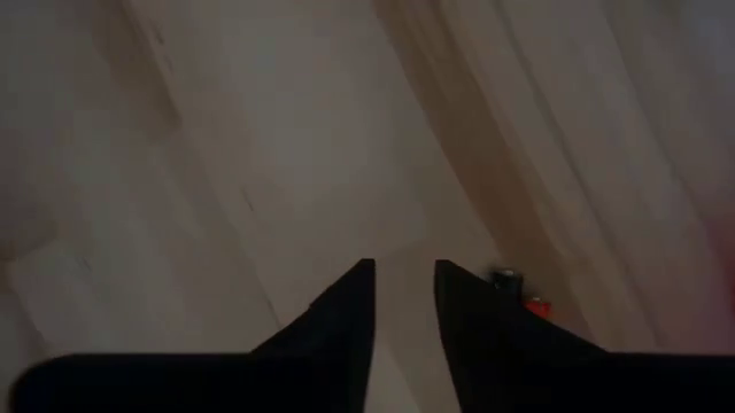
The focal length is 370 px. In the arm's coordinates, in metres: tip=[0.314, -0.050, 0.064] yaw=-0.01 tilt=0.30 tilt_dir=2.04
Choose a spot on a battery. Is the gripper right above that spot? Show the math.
Battery: at (518, 286)
Going straight down, the gripper lands at: (412, 233)
Offset right in the picture ≈ 0.049 m
Offset up in the picture ≈ -0.023 m
Picture right, in the arm's axes = (cos(yaw), sin(yaw)) = (cos(-0.01), sin(-0.01)) = (1.000, -0.010)
Picture up, in the arm's axes = (-sin(yaw), cos(yaw)) = (0.010, 1.000)
Move = offset right × picture right + offset up × picture up = 0.049 × (1.000, -0.010) + (-0.023) × (0.010, 1.000) = (0.049, -0.023) m
New position = tip + move = (0.314, -0.050) + (0.049, -0.023) = (0.363, -0.073) m
Distance to move = √(0.049² + (-0.023)²) = 0.054 m
Lined up (within 0.02 m)? 0.054 ≥ 0.02, so no
